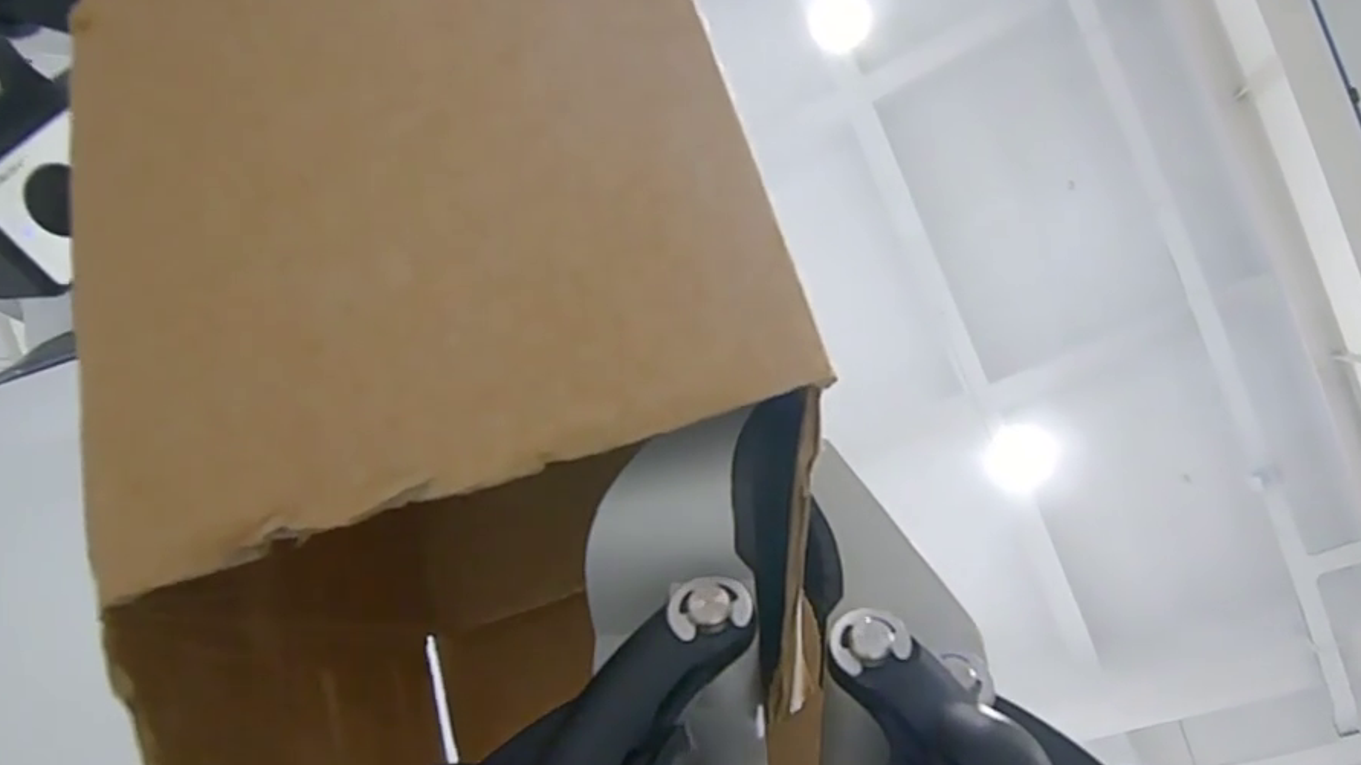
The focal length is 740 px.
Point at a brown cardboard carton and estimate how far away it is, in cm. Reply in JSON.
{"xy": [423, 220], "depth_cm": 10.3}
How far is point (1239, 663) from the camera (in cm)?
469.5
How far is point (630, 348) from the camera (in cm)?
10.0
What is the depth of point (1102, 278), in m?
4.597
